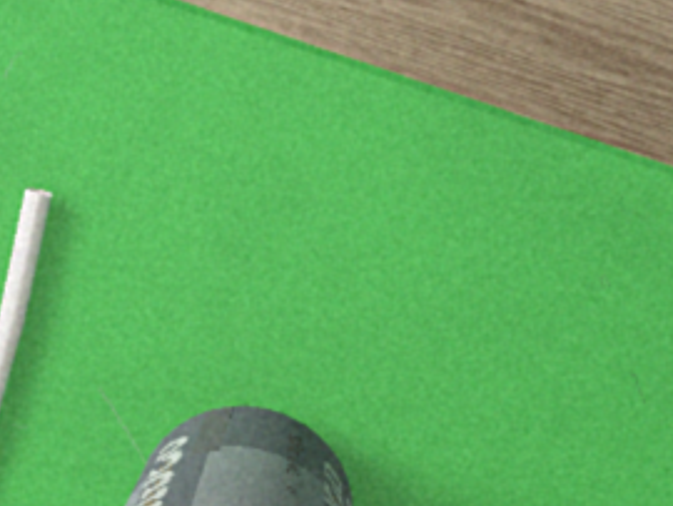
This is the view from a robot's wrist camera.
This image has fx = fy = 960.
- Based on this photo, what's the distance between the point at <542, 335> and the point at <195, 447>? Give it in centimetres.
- Looks like 8.6cm.
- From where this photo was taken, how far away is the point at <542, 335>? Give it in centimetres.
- Looks like 22.9cm.
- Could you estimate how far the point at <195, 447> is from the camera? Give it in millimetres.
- The depth is 201mm.
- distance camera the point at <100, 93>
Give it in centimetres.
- Depth: 21.9cm.
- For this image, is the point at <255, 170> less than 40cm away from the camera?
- yes
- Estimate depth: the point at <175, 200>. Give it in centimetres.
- About 22.3cm.
